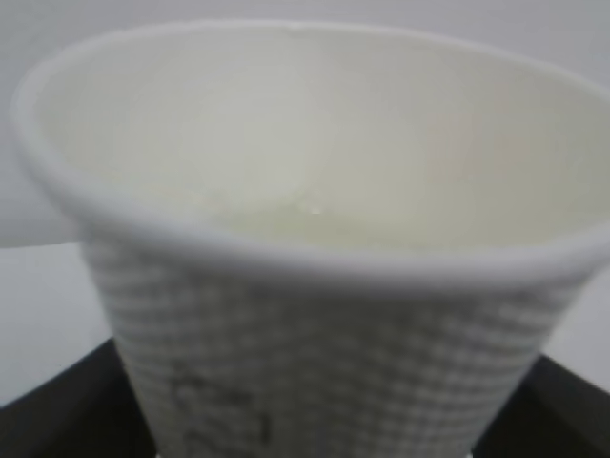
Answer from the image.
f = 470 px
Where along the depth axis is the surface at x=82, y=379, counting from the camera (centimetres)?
8.3 cm
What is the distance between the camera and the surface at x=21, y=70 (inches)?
7.9 in
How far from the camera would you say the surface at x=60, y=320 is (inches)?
6.3 in
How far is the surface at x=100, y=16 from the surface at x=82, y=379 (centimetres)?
16.5 cm
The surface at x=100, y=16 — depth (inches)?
7.7 in
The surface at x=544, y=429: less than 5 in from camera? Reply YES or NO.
YES
